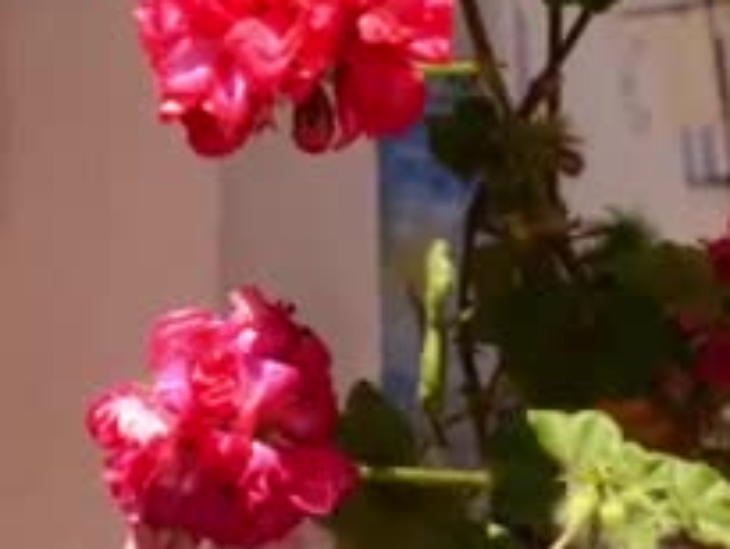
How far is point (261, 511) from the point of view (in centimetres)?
82

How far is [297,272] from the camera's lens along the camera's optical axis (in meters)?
2.28

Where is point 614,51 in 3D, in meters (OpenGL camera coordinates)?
(0.98, 0.88, -5.98)

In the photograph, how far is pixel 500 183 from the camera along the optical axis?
3.76 ft

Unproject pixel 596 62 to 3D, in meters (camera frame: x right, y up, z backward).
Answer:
(0.79, 0.72, -5.20)

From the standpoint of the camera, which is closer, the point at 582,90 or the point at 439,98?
the point at 439,98

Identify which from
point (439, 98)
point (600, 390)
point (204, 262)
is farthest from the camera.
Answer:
point (439, 98)

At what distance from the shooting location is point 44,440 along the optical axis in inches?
53.6

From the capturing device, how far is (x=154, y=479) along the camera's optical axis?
834 millimetres

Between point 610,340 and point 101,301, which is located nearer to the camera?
point 610,340

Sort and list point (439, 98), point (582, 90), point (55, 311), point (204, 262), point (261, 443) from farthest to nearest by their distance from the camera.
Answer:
point (582, 90) > point (439, 98) > point (204, 262) > point (55, 311) > point (261, 443)

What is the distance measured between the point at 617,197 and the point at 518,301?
4.57 m

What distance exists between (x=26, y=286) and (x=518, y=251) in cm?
45

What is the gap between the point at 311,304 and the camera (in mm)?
2319

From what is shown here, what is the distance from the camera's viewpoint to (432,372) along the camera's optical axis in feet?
3.61

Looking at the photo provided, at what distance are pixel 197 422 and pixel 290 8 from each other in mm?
221

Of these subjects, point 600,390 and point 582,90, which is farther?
point 582,90

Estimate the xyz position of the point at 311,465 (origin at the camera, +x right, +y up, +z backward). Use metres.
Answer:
(-0.03, -0.10, -0.84)

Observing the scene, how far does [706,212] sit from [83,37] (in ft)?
34.4

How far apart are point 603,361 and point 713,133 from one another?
12.1 metres

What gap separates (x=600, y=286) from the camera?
107 centimetres

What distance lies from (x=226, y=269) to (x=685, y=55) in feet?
23.7

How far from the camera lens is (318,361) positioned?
2.88 feet
